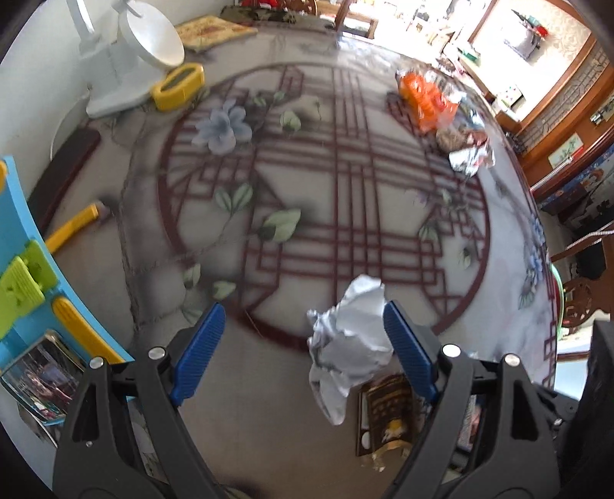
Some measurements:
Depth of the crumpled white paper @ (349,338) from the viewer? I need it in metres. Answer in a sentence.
The crumpled white paper @ (349,338) is at a depth of 0.134 m.
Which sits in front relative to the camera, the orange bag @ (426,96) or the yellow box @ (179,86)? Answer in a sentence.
From the camera's viewpoint, the closer of the orange bag @ (426,96) and the yellow box @ (179,86) is the yellow box.
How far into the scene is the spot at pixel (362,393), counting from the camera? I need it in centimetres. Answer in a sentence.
The spot at pixel (362,393) appears at a camera distance of 16.1 cm.
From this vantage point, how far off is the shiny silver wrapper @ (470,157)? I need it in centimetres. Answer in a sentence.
From where the picture was taken, the shiny silver wrapper @ (470,157) is about 25.1 cm away.
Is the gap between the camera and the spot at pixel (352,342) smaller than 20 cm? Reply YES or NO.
YES.
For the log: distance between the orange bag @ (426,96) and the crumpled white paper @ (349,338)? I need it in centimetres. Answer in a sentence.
Measured in 3D, the distance from the orange bag @ (426,96) to the crumpled white paper @ (349,338) is 35.9 cm.
